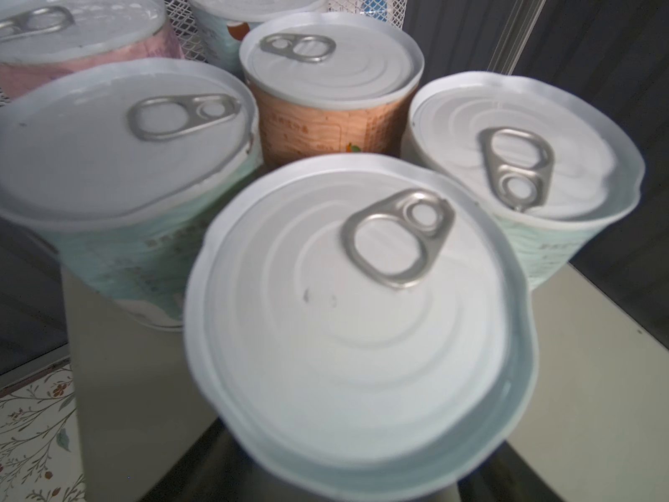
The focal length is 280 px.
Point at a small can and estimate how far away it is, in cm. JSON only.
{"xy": [112, 161], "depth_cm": 7.7}
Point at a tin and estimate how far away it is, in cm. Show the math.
Pixel: (547, 161)
Opposite edges: (445, 77), (599, 231)
Size in the image = √((599 - 445)² + (231 - 77)²) = 218 px
Actual size ≈ 7.5 cm
Depth = focal length · actual size / size in the image = 280 · 7.5 / 218 = 9.6 cm
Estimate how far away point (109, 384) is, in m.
0.103
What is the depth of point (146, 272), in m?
0.084
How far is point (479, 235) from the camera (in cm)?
7.5
